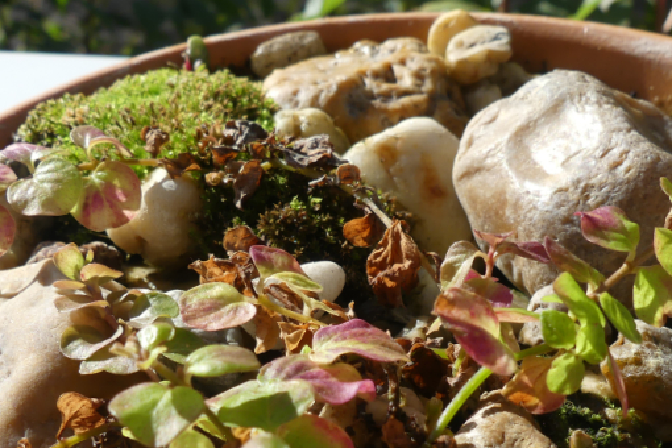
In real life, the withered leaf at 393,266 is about 1.8 cm long.
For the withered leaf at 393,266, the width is 1.1 cm.
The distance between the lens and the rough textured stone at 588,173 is 22.4 cm.
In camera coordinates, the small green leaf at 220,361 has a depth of 15.9 cm.
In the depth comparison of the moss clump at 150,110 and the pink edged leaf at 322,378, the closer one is the pink edged leaf.
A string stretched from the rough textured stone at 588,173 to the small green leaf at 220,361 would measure 10.4 cm.
